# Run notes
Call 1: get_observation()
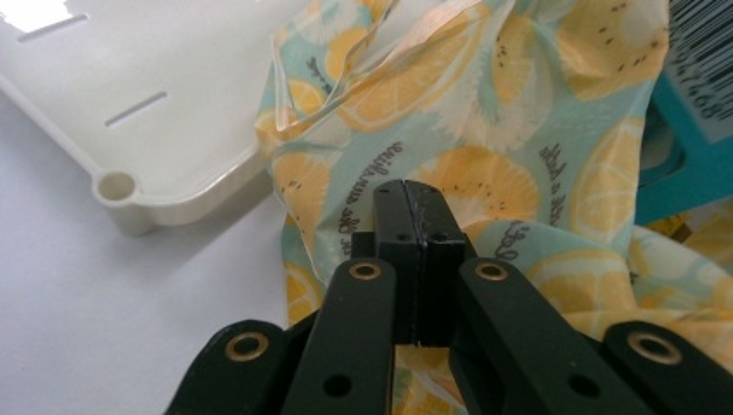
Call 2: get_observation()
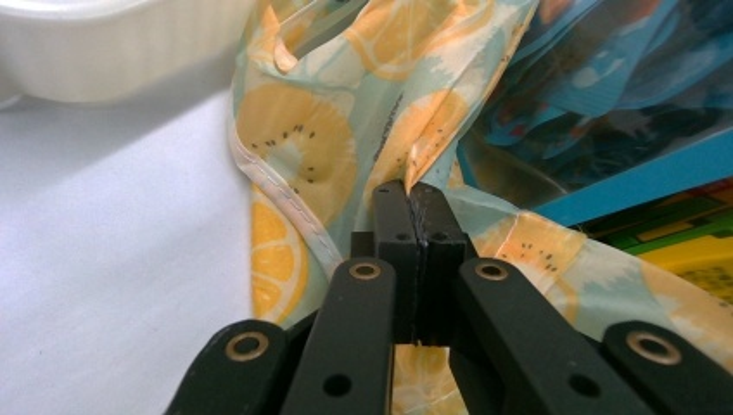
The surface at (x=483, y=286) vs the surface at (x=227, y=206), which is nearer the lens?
the surface at (x=483, y=286)
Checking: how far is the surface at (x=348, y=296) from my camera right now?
2.5 in
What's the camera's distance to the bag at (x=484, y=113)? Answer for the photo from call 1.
4.6 in
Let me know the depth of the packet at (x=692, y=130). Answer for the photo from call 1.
3.9 in
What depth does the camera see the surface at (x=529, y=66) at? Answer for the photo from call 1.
4.2 in
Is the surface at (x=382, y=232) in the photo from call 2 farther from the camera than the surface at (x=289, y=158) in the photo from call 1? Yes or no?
no
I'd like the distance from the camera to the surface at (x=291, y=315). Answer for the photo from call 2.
3.8 in
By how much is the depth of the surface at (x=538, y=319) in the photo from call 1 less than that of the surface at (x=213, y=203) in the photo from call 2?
2.1 in
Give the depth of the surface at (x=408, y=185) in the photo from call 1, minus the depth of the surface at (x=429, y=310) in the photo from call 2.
1.3 in
